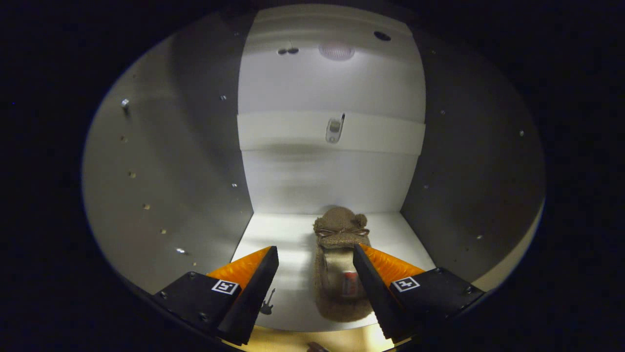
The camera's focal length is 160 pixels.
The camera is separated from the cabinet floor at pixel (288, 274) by 19.2 cm.
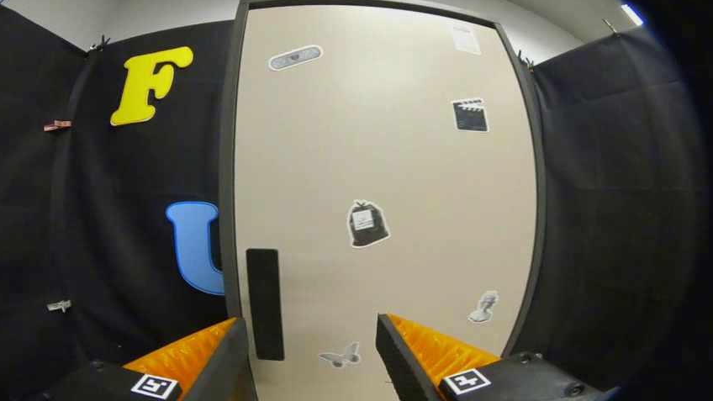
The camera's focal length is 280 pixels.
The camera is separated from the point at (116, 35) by 53.8 cm.
